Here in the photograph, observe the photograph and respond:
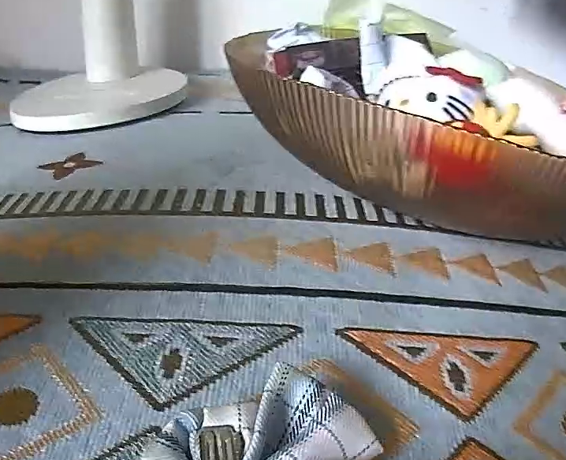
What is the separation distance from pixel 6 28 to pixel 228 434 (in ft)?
1.74

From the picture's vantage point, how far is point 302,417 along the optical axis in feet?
0.39

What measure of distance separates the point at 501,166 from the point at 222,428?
0.467 feet

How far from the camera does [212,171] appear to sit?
0.28 meters

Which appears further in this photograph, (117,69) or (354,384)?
(117,69)

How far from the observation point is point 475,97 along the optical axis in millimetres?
213

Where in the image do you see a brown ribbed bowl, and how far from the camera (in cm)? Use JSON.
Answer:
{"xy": [437, 171], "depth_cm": 19.0}

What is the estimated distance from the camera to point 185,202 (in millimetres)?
249

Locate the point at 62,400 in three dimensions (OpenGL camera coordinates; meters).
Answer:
(-0.070, -0.051, -0.135)

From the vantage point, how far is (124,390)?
142 millimetres

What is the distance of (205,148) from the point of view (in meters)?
0.31

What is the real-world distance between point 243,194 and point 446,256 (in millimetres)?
108

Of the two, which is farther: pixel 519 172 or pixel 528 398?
pixel 519 172

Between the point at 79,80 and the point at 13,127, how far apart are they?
0.09 meters

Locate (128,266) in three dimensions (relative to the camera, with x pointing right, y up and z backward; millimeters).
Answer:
(-65, -14, -199)

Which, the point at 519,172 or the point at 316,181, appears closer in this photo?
the point at 519,172

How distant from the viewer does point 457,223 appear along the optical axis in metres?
0.22

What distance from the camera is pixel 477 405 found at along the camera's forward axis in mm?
147
